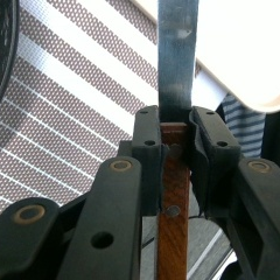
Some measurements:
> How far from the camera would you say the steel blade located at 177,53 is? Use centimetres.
9.1
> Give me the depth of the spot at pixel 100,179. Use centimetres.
7.1
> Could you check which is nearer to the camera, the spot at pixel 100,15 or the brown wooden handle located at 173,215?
brown wooden handle located at 173,215
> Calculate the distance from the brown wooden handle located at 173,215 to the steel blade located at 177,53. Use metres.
0.062
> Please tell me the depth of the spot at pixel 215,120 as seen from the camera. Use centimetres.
9.3
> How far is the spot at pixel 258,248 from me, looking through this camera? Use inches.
2.6
